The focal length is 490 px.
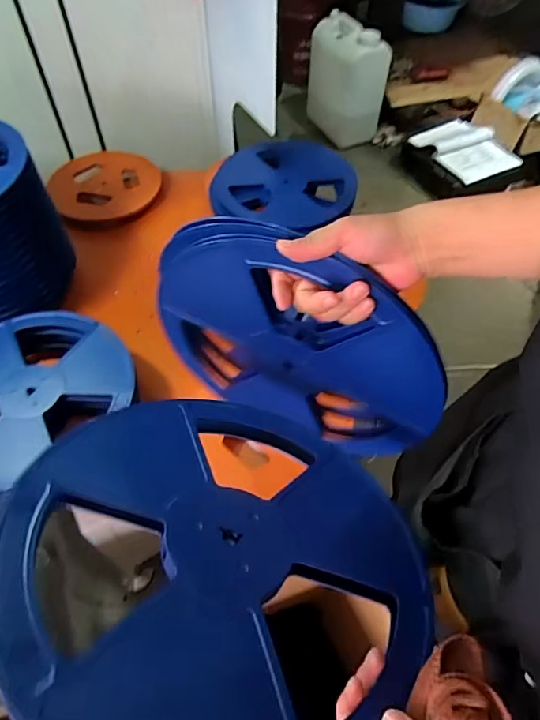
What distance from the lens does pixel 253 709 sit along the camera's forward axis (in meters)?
0.290

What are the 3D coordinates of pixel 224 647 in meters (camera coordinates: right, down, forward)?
(-0.029, 0.184, 0.313)

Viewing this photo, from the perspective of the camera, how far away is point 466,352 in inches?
55.85

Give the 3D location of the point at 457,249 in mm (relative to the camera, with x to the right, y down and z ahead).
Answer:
(150, -89, 392)

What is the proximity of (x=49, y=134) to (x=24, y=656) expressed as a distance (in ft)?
3.880

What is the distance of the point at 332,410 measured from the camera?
0.642 meters

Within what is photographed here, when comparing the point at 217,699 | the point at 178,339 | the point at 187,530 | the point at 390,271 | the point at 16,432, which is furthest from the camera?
the point at 16,432

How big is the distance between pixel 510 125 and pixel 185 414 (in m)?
1.832

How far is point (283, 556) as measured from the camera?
373 mm

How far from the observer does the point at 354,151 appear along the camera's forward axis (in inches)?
78.88

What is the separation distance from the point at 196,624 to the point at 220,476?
44.7cm

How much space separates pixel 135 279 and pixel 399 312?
2.277ft

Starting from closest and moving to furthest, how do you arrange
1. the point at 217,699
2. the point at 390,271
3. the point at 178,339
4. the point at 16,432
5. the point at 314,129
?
1. the point at 217,699
2. the point at 390,271
3. the point at 178,339
4. the point at 16,432
5. the point at 314,129

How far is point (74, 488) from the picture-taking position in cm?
36.8

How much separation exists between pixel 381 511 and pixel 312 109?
6.155 ft

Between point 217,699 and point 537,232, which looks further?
point 537,232

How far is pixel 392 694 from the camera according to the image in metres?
0.320

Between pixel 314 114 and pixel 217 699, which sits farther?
pixel 314 114

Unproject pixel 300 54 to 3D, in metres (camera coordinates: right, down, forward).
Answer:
(0.127, -1.278, 2.049)

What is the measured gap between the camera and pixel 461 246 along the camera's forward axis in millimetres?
390

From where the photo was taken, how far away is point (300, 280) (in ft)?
1.409

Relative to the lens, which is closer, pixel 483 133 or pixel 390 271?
pixel 390 271

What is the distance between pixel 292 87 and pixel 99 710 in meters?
2.338
